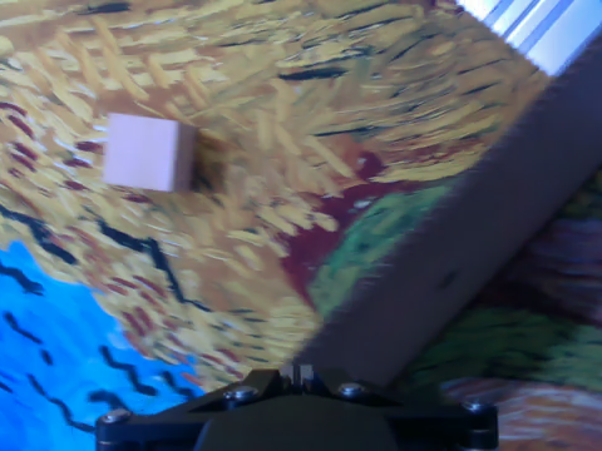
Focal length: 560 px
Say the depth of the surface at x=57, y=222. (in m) 0.547 m.
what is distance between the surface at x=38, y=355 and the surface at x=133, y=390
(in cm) 10.0 cm.
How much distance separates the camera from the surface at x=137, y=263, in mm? 546 mm.
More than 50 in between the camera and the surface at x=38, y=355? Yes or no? No.
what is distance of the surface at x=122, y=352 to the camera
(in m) 0.556 m.
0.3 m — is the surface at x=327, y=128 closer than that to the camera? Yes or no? No.
